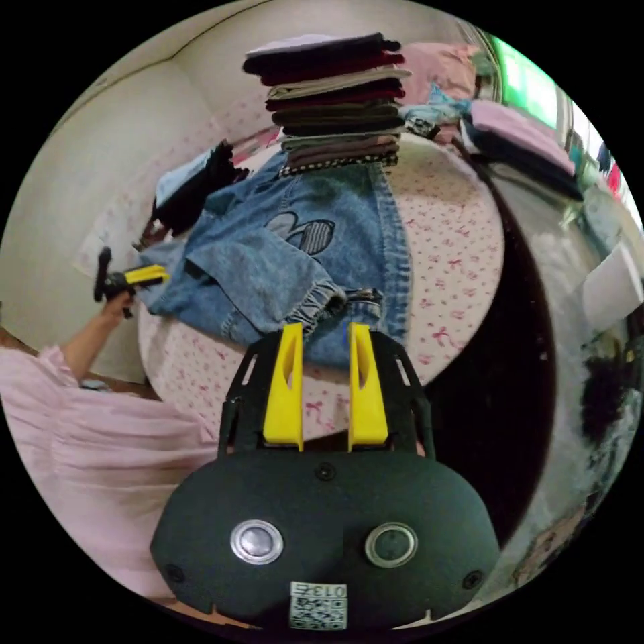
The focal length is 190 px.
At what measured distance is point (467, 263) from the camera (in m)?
0.262

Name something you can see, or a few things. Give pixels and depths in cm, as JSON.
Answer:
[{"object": "floral bed", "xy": [456, 227], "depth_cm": 29.1}]

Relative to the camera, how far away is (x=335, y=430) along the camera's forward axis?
9.48 inches

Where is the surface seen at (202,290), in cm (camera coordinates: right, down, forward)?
(-31.0, -9.3, 42.4)

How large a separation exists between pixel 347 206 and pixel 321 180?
14.9 cm

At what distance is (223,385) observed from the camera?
1.068 feet

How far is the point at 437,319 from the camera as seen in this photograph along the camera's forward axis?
251 mm

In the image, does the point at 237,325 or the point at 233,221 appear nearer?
the point at 237,325

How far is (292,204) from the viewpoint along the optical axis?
43.6 centimetres

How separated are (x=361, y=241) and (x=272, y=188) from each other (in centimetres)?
37.2

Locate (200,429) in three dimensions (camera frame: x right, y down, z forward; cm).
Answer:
(-24.1, 20.2, 29.0)

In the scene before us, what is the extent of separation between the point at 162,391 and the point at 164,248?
56.8 centimetres

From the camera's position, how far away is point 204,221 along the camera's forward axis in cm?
52.3

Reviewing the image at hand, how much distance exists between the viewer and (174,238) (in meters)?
0.688

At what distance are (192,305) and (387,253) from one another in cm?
47.1

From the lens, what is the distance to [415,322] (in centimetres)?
26.0

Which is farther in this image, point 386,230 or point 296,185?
point 296,185

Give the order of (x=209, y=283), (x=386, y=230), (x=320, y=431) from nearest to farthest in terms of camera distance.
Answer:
1. (x=320, y=431)
2. (x=386, y=230)
3. (x=209, y=283)
